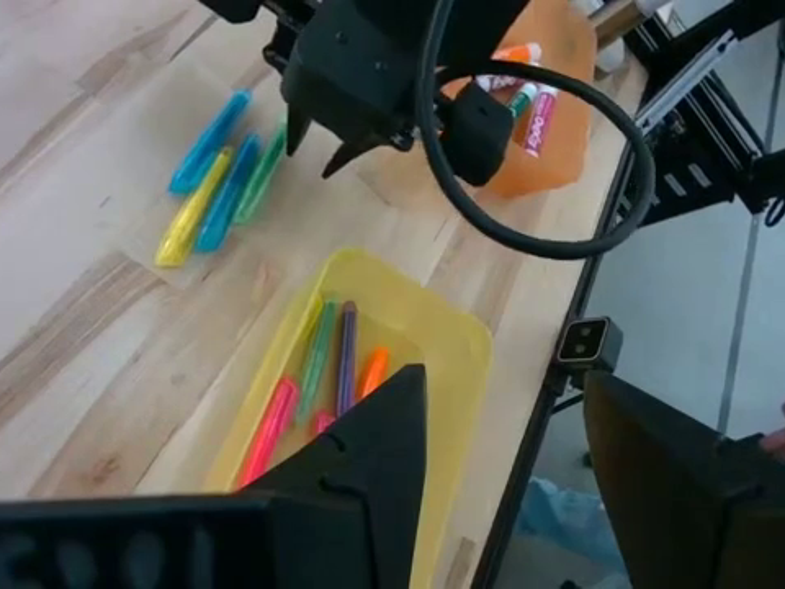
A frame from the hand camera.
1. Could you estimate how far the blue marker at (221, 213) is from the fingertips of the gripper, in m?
0.271 m
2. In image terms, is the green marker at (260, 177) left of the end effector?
Yes
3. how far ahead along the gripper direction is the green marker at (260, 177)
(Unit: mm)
250 mm
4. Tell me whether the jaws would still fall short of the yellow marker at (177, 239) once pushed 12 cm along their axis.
Yes
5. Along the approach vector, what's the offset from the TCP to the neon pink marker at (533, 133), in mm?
416 mm
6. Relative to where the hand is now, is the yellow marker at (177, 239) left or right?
Left
